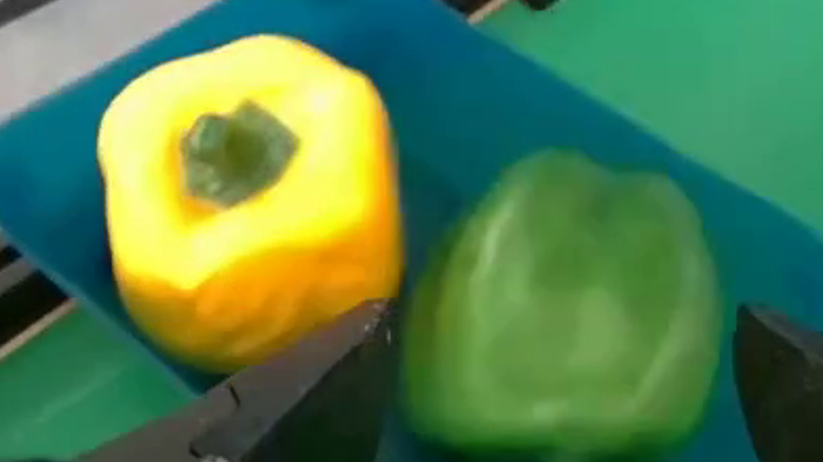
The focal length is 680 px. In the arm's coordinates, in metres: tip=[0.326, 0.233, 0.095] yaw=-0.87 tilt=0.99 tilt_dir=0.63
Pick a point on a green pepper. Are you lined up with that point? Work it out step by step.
Green pepper: pixel (562, 332)
Spot straight below the gripper: (532, 421)
Gap right in the image ≈ 0.006 m
Gap up in the image ≈ 0.018 m
Image right, in the arm's axes = (cos(yaw), sin(yaw)) = (cos(-0.87), sin(-0.87)) = (0.645, -0.764)
Image up, in the arm's axes = (-sin(yaw), cos(yaw)) = (0.764, 0.645)
Move = gap right × image right + gap up × image up = 0.006 × (0.645, -0.764) + 0.018 × (0.764, 0.645) = (0.018, 0.007) m
New position = tip + move = (0.326, 0.233) + (0.018, 0.007) = (0.344, 0.240) m
Length of the move = √(0.018² + 0.007²) = 0.019 m
Lined up (within 0.02 m)? 0.019 < 0.02, so yes
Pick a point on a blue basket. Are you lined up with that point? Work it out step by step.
Blue basket: pixel (456, 77)
Spot straight below the gripper: (532, 421)
Gap right in the image ≈ -0.020 m
Gap up in the image ≈ 0.114 m
Image right, in the arm's axes = (cos(yaw), sin(yaw)) = (cos(-0.87), sin(-0.87)) = (0.645, -0.764)
Image up, in the arm's axes = (-sin(yaw), cos(yaw)) = (0.764, 0.645)
Move = gap right × image right + gap up × image up = -0.020 × (0.645, -0.764) + 0.114 × (0.764, 0.645) = (0.074, 0.089) m
New position = tip + move = (0.326, 0.233) + (0.074, 0.089) = (0.400, 0.322) m
Length of the move = √(0.074² + 0.089²) = 0.116 m
Lined up (within 0.02 m)? 0.116 ≥ 0.02, so no
